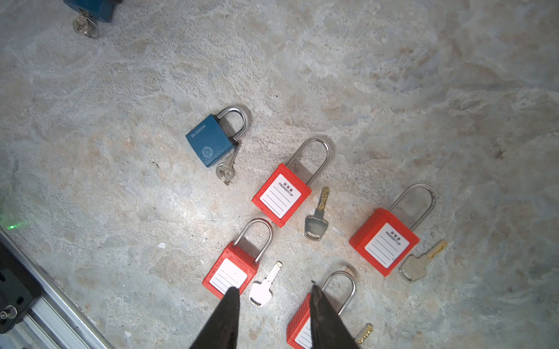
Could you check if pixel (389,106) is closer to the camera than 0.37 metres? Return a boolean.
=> True
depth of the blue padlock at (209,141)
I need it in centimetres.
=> It's about 19.3 centimetres away.
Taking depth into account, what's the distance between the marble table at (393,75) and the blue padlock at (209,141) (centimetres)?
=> Estimated: 18.8 centimetres.
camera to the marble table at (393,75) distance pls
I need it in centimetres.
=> Somewhere near 18.9 centimetres.
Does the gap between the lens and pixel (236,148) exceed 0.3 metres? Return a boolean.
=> False
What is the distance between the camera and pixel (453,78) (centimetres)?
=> It's about 18.4 centimetres away.
